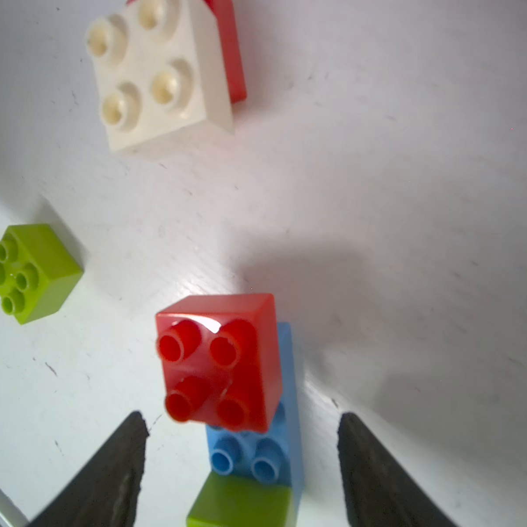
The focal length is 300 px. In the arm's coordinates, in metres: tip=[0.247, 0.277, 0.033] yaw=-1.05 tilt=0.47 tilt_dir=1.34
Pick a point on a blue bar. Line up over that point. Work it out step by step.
Blue bar: pixel (242, 456)
Going straight down, the gripper lands at: (259, 384)
Offset right in the picture ~ 0.000 m
Offset up in the picture ~ -0.014 m
Picture right, in the arm's axes = (cos(yaw), sin(yaw)) = (cos(-1.05), sin(-1.05)) = (0.498, -0.867)
Picture up, in the arm's axes = (-sin(yaw), cos(yaw)) = (0.867, 0.498)
Move = offset right * picture right + offset up * picture up = 0.000 * (0.498, -0.867) + (-0.014) * (0.867, 0.498) = (-0.012, -0.007) m
Goal = tip + move = (0.247, 0.277) + (-0.012, -0.007) = (0.235, 0.270) m
Length of the move = sqrt((-0.012)**2 + (-0.007)**2) = 0.014 m
Lined up before the move (within 0.02 m)? 0.014 < 0.02, so yes
